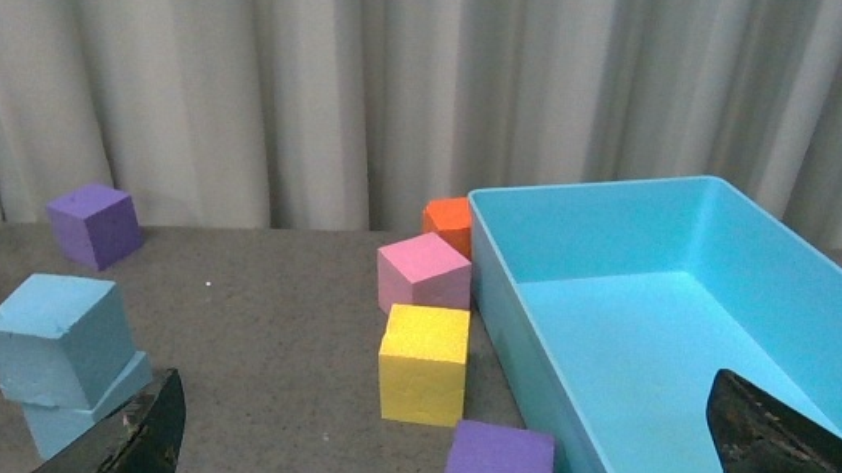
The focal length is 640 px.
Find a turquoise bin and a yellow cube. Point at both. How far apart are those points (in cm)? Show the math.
Turquoise bin: at (621, 292), depth ~ 59.9 cm
Yellow cube: at (424, 348), depth ~ 43.1 cm
Gap in the image plane ~ 19.8 cm
Depth gap = 59.9 - 43.1 = 16.8 cm
Straight-line distance = sqrt(gap in the image plane**2 + depth gap**2) = sqrt(19.8**2 + 16.8**2) = 26.0 cm
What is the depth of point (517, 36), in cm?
65.4
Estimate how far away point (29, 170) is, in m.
0.675
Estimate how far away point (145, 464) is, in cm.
8.7
